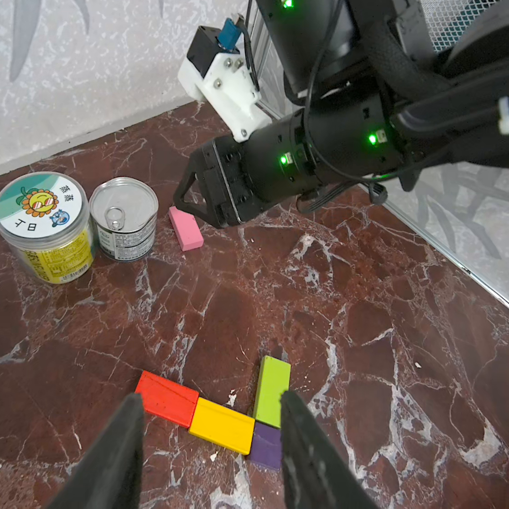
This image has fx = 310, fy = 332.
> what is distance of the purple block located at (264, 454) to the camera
About 286 millimeters
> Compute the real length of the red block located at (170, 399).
About 60 millimeters
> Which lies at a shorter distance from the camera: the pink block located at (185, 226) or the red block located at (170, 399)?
The red block
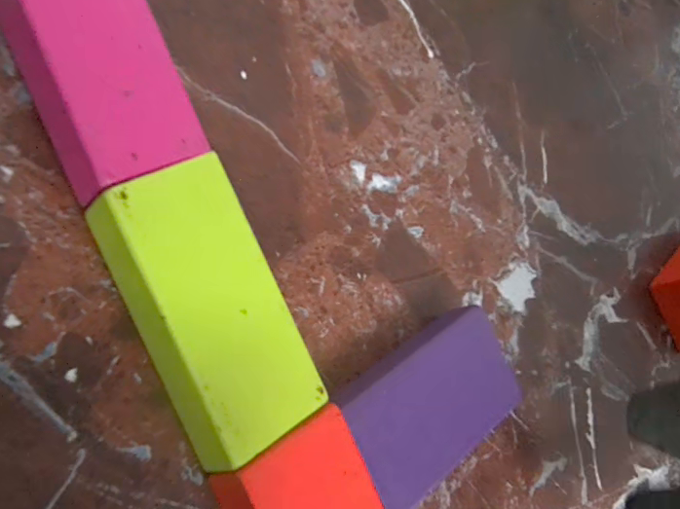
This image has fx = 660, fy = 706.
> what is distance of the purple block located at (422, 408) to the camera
About 164 millimeters
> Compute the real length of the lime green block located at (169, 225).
About 59 millimeters
